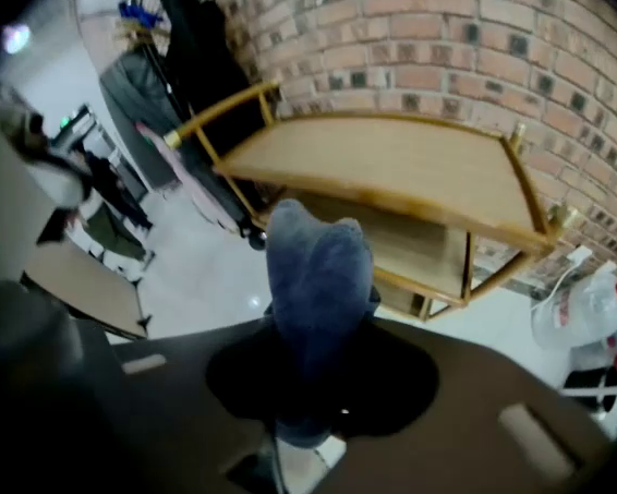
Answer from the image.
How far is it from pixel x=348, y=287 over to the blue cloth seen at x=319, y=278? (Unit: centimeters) 1.4 cm
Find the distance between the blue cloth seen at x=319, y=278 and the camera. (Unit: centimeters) The blue cloth seen at x=319, y=278 sits about 7.7 cm away.
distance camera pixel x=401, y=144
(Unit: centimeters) It's about 22.7 cm away.
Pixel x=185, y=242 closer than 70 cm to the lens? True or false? false
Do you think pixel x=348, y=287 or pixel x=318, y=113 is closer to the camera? Pixel x=348, y=287 is closer.
